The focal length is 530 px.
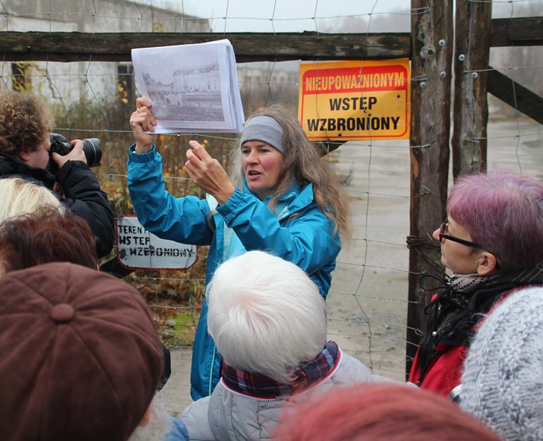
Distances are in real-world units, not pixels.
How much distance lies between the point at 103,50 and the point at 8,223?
171 centimetres

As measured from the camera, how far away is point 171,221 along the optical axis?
2395mm

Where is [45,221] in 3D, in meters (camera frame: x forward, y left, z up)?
(1.63, 0.69, 0.00)

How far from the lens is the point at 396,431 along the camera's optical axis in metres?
0.63

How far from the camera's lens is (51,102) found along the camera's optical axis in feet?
24.9

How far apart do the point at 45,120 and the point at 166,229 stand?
746 mm

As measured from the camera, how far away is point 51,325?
2.91 feet

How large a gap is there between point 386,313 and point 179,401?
2.48 meters

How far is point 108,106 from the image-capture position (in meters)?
6.74

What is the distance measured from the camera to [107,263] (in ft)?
11.1

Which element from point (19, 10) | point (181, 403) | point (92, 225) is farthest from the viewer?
point (19, 10)

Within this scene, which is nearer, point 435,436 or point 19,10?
point 435,436

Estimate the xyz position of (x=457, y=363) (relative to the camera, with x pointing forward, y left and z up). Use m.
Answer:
(1.71, -0.59, -0.46)

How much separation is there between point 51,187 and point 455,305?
1.84 metres

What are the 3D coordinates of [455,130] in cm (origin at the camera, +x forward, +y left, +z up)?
(286, -98, 48)

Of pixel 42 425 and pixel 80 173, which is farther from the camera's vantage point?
pixel 80 173

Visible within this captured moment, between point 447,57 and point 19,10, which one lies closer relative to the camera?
point 447,57

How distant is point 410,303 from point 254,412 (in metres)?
1.85

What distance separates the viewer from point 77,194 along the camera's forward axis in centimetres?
239

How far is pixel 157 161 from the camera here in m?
2.37

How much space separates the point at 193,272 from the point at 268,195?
3134 millimetres

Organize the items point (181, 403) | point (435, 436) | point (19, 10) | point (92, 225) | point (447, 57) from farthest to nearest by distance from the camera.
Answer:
point (19, 10) → point (181, 403) → point (447, 57) → point (92, 225) → point (435, 436)

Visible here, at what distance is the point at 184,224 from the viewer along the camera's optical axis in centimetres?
243
